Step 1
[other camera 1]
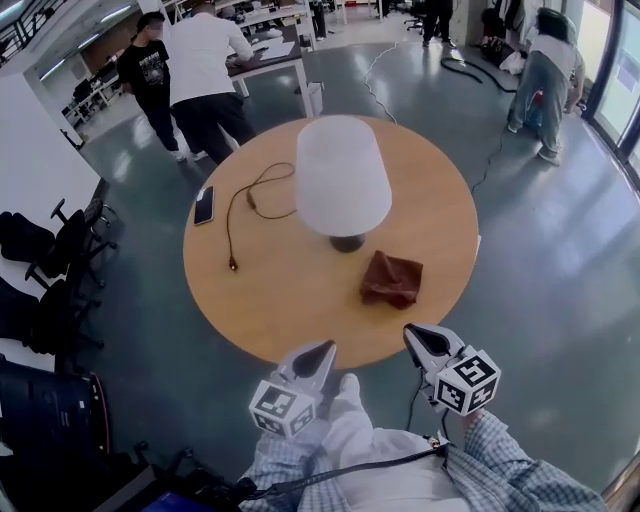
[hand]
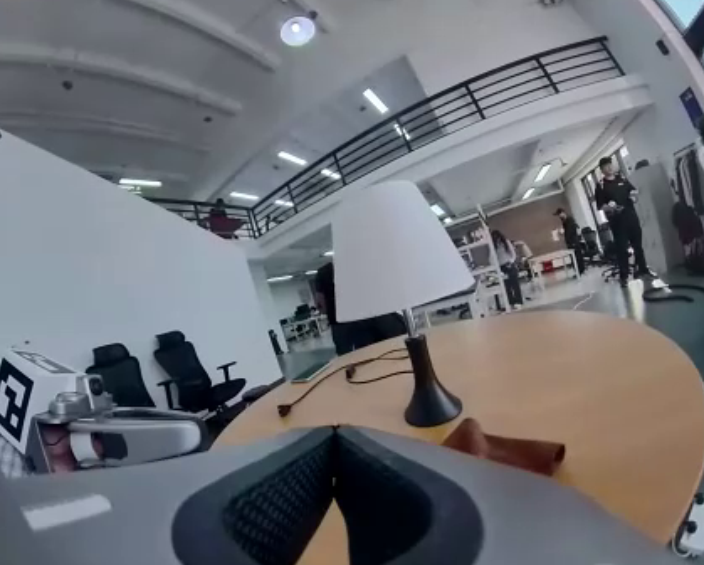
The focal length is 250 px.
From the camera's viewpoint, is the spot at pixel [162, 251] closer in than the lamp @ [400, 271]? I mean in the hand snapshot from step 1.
No.
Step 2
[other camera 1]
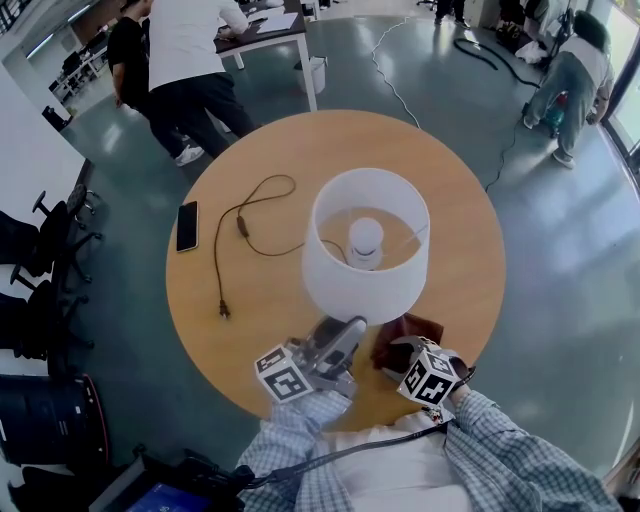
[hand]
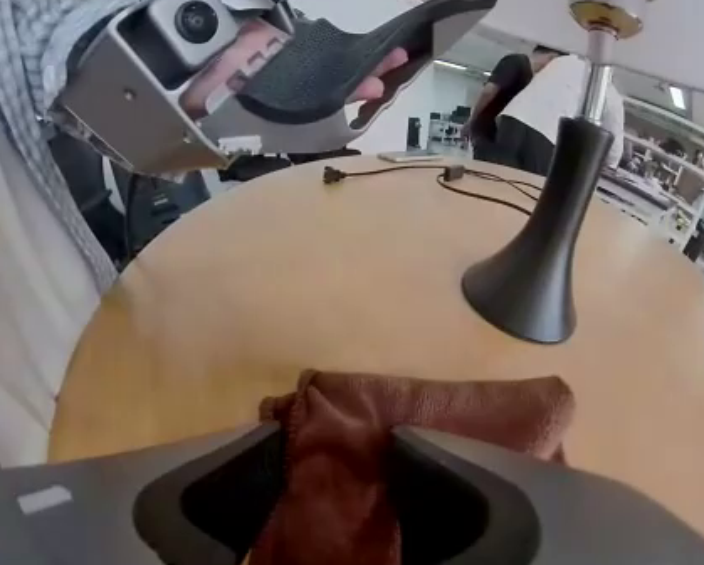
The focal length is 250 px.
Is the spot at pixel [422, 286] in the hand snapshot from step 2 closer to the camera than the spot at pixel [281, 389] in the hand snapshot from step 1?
Yes.
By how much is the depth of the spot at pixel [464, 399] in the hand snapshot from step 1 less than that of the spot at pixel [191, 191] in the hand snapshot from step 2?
117.1 centimetres.
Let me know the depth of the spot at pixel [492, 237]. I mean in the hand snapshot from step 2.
~26.4 centimetres.
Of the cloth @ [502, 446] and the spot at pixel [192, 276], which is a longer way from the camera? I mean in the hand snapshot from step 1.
The spot at pixel [192, 276].
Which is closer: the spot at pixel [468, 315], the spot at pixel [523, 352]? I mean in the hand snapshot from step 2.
The spot at pixel [523, 352].
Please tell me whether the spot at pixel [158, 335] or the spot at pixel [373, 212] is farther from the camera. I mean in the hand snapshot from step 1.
The spot at pixel [158, 335].
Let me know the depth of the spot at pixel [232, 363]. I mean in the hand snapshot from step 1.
~229.2 centimetres.
